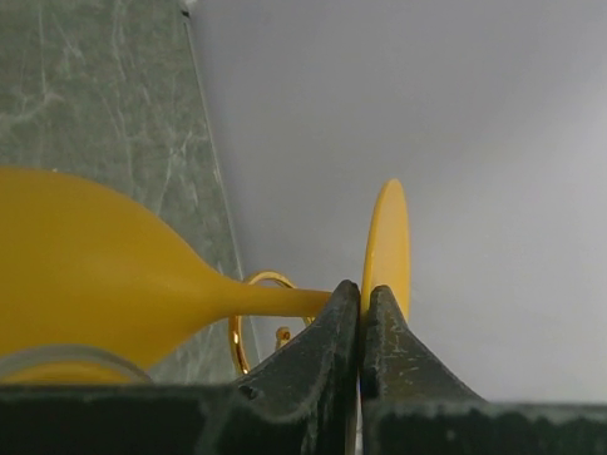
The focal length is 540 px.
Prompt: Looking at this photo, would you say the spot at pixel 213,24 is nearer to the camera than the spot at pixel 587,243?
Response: Nope.

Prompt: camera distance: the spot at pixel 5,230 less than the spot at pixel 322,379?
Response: Nope.

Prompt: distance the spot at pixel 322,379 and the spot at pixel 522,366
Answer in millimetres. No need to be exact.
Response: 700 millimeters.

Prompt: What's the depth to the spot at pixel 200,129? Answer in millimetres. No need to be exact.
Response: 780 millimeters.

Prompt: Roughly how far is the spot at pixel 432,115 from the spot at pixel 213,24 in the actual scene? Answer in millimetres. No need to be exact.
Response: 365 millimeters.

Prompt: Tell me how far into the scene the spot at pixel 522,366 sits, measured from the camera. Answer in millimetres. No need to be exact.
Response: 696 millimeters.

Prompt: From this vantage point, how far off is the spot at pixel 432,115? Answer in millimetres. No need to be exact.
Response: 717 millimeters.

